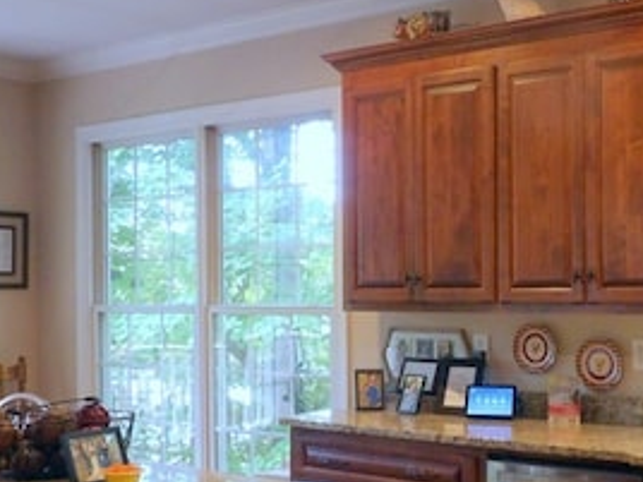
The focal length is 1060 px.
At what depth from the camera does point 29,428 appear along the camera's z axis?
9.10 feet

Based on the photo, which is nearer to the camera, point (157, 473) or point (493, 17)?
point (157, 473)

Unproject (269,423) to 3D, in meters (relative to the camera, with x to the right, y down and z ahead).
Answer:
(-0.24, 0.89, 5.19)

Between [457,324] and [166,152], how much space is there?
2.09 m

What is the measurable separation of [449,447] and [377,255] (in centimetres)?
96

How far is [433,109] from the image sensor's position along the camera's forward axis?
4.04 m

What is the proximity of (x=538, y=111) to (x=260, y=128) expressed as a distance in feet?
6.18

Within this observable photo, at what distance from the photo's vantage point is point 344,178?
436 cm

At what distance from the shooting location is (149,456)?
19.0 ft

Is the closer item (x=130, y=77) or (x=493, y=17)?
(x=493, y=17)

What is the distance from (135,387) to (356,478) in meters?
2.29

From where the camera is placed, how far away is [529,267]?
374 centimetres

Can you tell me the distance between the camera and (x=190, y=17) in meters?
5.26

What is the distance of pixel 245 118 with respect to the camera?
17.3 ft

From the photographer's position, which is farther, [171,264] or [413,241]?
[171,264]

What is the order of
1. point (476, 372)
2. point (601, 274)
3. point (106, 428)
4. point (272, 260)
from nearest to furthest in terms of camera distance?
1. point (106, 428)
2. point (601, 274)
3. point (476, 372)
4. point (272, 260)

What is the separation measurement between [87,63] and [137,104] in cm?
48

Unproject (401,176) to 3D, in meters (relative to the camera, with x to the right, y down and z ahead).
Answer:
(0.32, -0.25, 4.14)

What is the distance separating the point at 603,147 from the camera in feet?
11.6

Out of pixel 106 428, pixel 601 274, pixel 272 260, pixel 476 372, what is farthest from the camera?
pixel 272 260

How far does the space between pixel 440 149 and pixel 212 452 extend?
2.21m

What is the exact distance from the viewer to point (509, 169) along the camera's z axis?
381 centimetres

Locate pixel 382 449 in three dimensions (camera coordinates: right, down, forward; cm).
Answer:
(22, 75, 379)
